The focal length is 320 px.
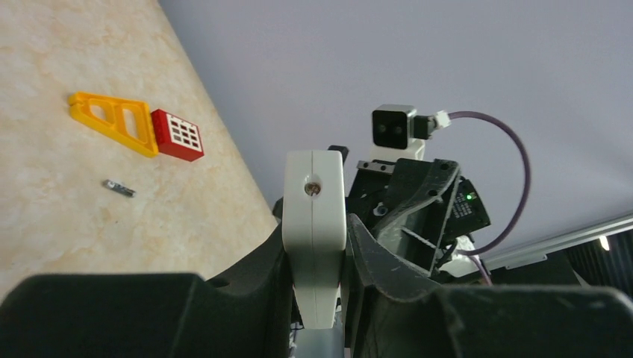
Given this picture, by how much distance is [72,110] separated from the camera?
0.411 meters

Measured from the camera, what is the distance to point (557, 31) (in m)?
0.688

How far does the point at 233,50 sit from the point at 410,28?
424 millimetres

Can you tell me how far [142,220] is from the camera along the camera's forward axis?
0.456 meters

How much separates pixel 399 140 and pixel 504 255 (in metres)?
0.705

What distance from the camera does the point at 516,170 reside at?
2.583ft

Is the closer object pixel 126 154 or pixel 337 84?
pixel 126 154

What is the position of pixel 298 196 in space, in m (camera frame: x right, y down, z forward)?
(-0.007, 0.006, 0.102)

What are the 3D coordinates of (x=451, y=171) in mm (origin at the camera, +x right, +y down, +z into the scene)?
(110, -7, 271)

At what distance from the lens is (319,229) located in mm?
99

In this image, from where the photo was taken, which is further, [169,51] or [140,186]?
[169,51]

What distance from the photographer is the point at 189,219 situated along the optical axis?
21.61 inches

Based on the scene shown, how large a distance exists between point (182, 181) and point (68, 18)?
0.290 m

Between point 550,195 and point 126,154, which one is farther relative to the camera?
point 550,195

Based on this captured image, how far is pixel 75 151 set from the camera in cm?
40.0

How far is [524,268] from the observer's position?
0.951m

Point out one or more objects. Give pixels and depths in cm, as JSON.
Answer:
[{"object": "white remote control", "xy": [316, 224], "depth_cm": 9.9}, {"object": "yellow triangle", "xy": [113, 120], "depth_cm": 45.7}]

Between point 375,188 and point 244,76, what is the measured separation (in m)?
0.603
